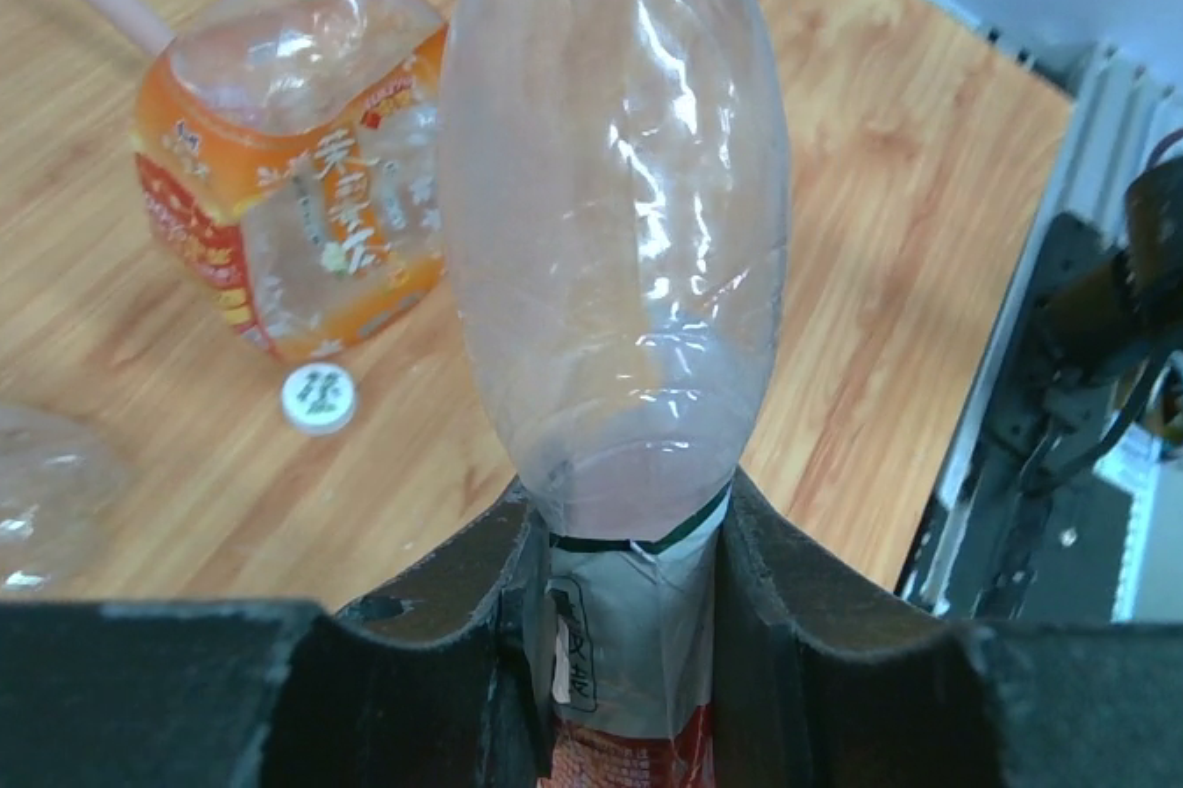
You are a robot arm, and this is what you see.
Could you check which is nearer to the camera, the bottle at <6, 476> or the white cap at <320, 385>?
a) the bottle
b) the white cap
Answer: a
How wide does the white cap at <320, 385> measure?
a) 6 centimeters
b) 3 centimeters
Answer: b
